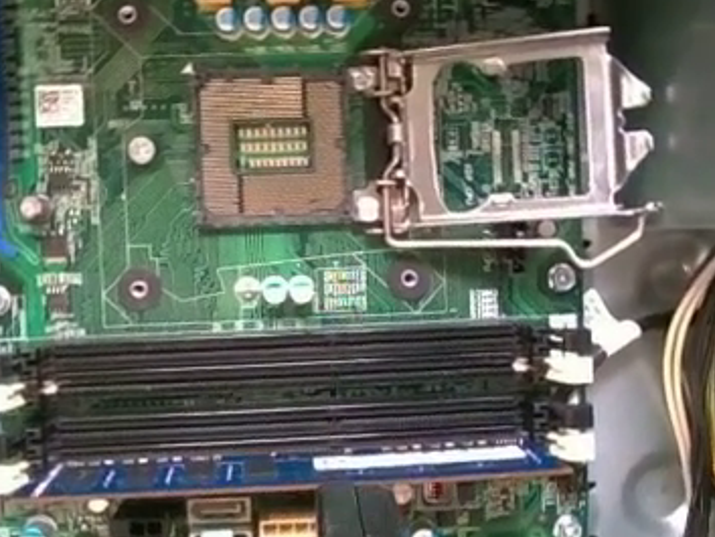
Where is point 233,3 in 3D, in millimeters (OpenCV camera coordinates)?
(-34, -72, 216)

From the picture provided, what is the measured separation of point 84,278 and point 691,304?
0.168 m

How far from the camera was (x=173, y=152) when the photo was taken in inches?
8.51

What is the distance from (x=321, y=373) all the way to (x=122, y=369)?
54mm

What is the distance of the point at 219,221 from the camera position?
0.215 m

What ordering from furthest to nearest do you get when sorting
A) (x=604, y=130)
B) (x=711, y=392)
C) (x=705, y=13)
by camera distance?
(x=711, y=392)
(x=604, y=130)
(x=705, y=13)

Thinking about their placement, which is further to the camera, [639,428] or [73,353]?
[639,428]

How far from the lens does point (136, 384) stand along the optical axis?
8.38 inches

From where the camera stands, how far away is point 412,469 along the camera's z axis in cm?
19.6

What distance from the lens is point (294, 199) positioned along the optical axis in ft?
0.718

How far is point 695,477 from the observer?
0.779 ft

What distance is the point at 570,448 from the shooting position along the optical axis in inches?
8.44

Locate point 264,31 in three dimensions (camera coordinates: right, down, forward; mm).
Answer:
(-26, -65, 216)

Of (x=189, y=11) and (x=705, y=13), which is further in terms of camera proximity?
(x=189, y=11)

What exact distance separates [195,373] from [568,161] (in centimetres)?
11.9

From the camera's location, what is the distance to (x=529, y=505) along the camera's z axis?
0.233 m

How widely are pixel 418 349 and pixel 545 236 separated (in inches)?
1.81
